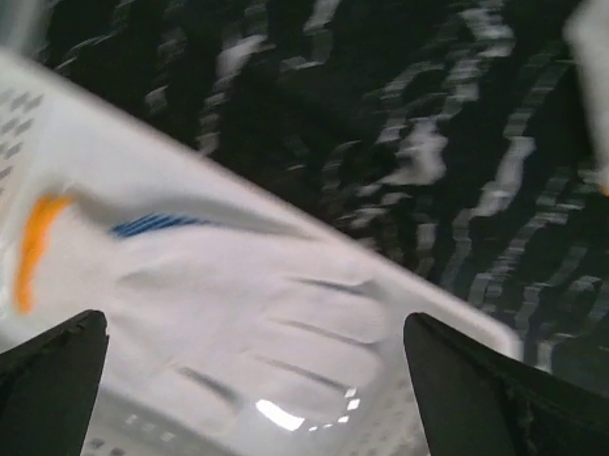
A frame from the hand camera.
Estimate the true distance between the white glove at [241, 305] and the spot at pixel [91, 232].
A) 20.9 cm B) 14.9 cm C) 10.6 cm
C

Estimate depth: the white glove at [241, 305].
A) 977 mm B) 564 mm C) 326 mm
C

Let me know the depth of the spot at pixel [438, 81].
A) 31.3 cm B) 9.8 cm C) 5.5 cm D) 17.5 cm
A

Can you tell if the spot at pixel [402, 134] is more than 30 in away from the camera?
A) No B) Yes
A

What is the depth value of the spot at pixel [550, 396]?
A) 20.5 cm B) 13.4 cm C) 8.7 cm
C

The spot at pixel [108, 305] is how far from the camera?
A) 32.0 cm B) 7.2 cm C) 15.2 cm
A

